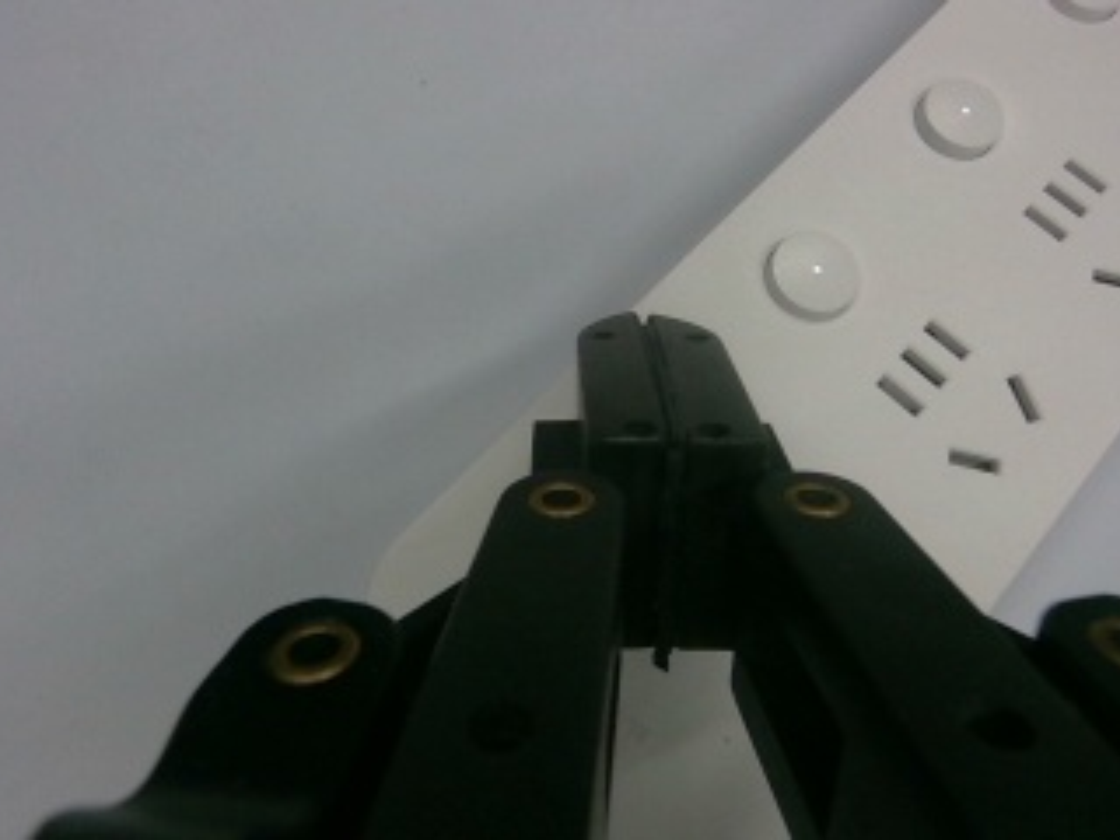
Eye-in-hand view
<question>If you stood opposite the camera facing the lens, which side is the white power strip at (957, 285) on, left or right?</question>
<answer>Left.</answer>
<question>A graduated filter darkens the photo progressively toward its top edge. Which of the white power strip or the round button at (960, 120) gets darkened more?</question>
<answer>The round button.</answer>
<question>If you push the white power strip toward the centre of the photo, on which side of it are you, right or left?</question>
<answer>Right.</answer>
